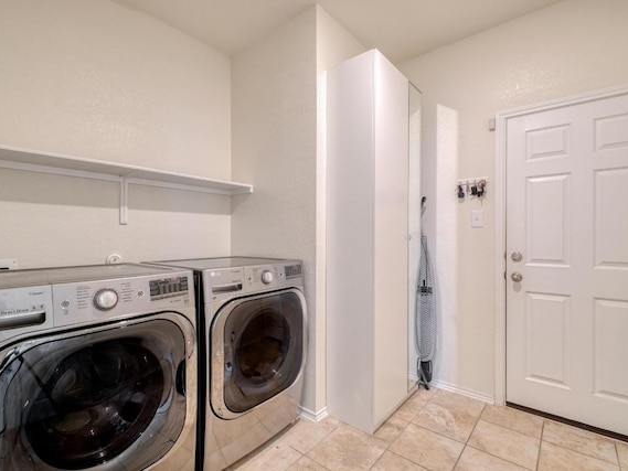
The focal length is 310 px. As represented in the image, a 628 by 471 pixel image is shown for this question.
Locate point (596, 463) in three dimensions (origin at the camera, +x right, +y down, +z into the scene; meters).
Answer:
(1.39, 1.12, 1.51)

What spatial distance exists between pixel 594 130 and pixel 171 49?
2.69 meters

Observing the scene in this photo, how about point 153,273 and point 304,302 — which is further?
point 304,302

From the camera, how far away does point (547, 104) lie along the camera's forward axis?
1.88 m

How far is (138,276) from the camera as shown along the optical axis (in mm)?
1168

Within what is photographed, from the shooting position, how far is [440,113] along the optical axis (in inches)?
90.7

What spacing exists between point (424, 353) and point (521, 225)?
3.62ft

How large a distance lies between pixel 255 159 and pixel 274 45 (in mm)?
784

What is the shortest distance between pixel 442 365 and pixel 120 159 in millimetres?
2598

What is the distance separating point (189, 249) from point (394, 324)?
1505 millimetres

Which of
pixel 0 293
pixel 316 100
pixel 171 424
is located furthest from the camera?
pixel 316 100

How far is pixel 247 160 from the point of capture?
2.33 m

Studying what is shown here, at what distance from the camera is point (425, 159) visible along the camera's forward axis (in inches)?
92.8

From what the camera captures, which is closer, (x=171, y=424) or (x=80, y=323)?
(x=80, y=323)

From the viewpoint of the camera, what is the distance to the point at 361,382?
5.86 feet

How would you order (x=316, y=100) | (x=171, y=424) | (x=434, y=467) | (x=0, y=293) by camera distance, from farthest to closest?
(x=316, y=100), (x=434, y=467), (x=171, y=424), (x=0, y=293)

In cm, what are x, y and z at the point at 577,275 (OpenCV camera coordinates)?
(156, 24, 182)

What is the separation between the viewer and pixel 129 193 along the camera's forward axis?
192 cm

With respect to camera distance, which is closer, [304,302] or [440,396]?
[304,302]

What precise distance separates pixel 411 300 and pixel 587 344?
3.27ft

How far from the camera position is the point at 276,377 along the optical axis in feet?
5.53

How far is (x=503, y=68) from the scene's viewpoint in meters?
2.06

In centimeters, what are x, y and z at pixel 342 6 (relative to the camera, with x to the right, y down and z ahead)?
(18, -142, 191)
